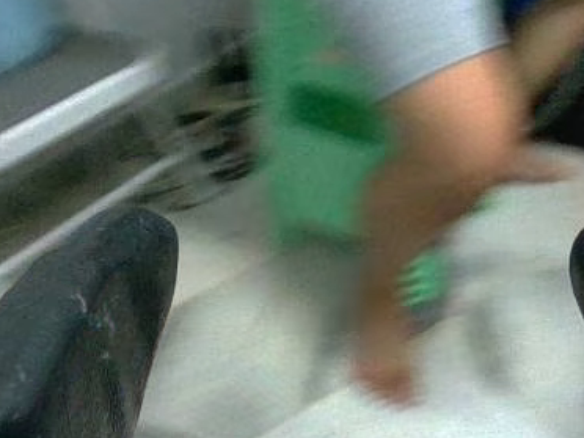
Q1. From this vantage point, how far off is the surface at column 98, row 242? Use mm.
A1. 81 millimeters

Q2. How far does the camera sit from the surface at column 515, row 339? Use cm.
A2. 95.9 centimeters

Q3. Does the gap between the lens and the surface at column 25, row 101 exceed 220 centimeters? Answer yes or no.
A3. No

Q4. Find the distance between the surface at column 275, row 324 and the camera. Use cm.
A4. 104.0 centimeters

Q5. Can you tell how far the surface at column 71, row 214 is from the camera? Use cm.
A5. 131.1 centimeters

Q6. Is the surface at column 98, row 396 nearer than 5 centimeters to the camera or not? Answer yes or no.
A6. No

